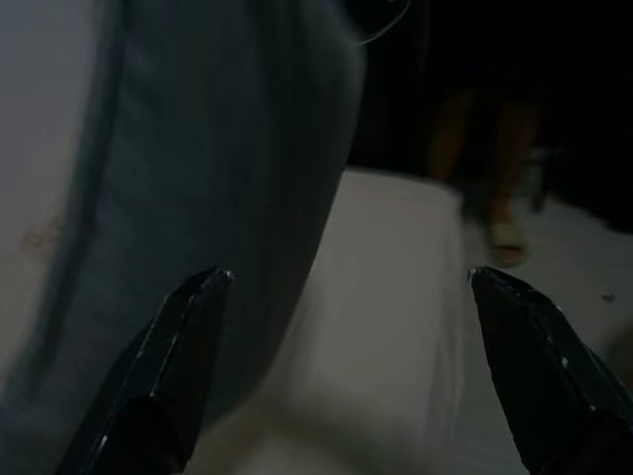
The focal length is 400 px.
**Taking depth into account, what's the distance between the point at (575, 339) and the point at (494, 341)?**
About 24 millimetres

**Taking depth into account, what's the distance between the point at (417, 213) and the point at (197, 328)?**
About 804 millimetres

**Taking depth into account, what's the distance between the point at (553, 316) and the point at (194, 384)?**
About 76 millimetres

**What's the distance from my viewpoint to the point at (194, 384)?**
About 84 millimetres

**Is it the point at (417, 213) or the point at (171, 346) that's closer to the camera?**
The point at (171, 346)

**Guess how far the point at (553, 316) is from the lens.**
About 84 millimetres

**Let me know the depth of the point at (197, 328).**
About 86 millimetres

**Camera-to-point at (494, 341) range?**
About 100 millimetres

